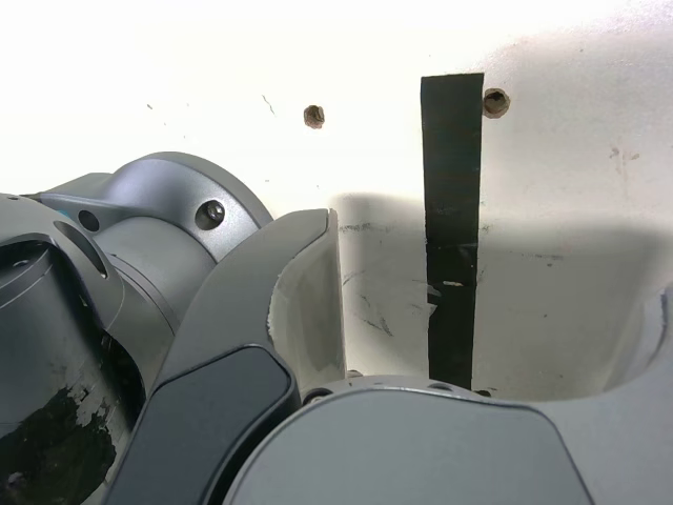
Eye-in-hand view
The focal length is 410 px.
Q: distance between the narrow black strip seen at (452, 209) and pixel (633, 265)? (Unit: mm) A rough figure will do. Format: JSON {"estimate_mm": 66}
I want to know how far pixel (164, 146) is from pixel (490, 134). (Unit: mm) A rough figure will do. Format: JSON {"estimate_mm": 140}
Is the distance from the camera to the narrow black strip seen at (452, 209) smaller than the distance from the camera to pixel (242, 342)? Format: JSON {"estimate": false}
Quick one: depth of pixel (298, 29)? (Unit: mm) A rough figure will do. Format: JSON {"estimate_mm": 143}
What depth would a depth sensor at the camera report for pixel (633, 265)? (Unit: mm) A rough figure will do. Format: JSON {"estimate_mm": 144}
